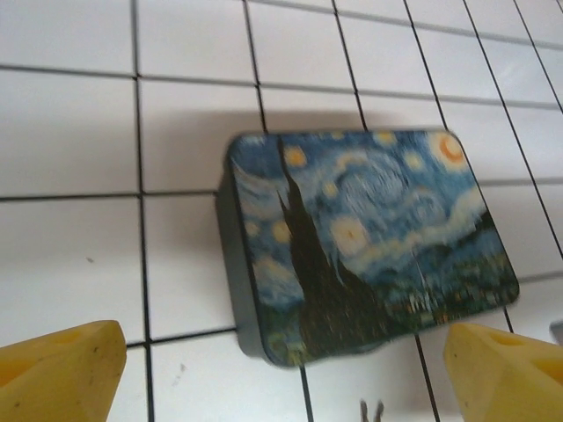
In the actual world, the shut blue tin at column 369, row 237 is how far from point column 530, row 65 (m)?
~0.424 meters
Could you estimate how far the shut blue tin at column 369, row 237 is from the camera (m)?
Somewhere near 0.198 meters.
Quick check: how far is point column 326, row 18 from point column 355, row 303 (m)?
Just about 0.306 meters.
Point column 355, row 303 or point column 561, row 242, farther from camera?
I'd go with point column 561, row 242.
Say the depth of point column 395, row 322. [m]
It's about 0.185 meters away.
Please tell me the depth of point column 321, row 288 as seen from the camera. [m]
It's roughly 0.179 meters from the lens.
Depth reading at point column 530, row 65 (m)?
The camera is 0.447 meters from point column 530, row 65.
